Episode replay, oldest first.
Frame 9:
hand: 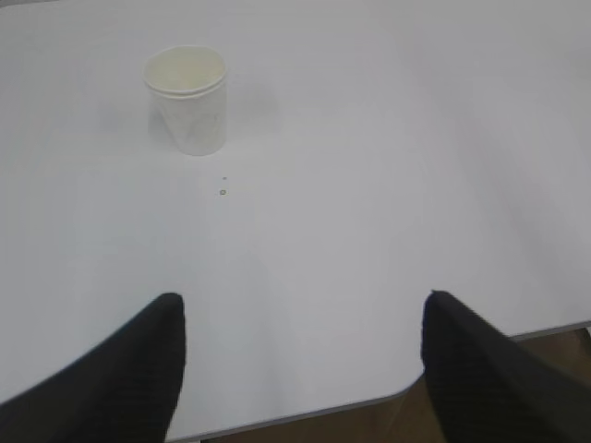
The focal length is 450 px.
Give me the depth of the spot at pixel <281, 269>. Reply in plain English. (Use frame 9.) It's about 392 mm away.
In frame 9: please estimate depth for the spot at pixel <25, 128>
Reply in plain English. 491 mm or so.
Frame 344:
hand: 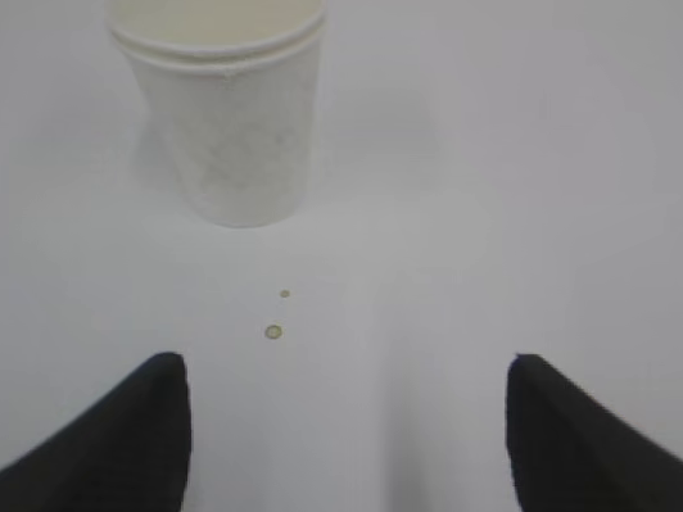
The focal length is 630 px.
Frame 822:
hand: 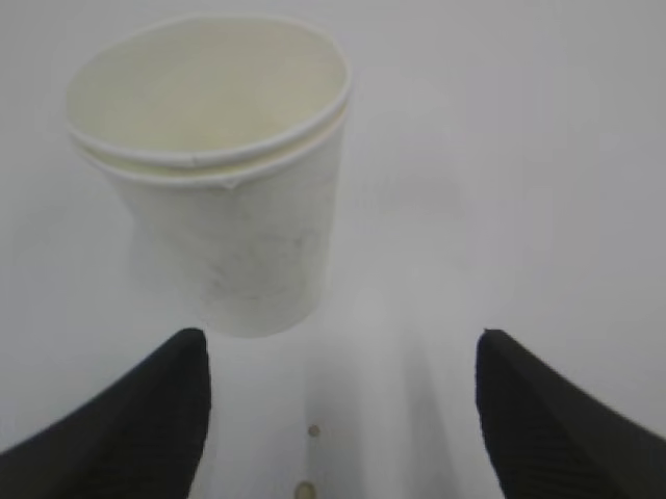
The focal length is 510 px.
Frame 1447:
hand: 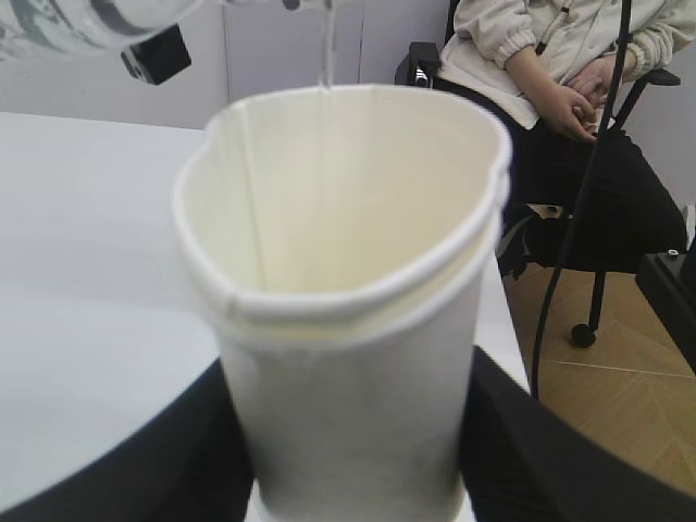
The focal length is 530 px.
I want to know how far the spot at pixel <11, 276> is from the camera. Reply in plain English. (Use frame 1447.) Around 370 mm.
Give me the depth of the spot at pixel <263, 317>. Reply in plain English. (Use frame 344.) It's 236 mm away.
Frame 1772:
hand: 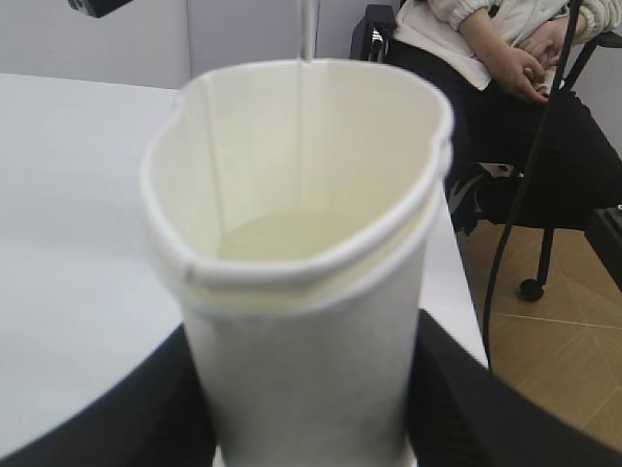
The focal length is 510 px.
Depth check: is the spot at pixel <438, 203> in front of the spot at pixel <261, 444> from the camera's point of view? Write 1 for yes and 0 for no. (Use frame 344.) 0
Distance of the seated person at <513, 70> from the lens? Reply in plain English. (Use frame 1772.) About 1059 mm.
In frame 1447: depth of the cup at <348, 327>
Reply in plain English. The camera is 72 mm from the cup at <348, 327>.
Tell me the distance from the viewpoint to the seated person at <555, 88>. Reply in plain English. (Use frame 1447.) 1093 mm, roughly.
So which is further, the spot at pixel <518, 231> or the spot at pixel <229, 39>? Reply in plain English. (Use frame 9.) The spot at pixel <229, 39>, by depth.
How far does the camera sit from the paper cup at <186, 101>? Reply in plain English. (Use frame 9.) It's roughly 404 mm from the lens.
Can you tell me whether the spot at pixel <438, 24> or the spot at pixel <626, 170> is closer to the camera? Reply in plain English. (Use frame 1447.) Pretty sure it's the spot at pixel <626, 170>.
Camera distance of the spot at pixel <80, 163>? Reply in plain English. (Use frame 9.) About 462 mm.
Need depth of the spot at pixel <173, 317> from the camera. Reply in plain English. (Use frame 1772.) Maybe 310 mm.
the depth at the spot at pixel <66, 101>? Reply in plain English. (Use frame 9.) 516 mm, roughly.
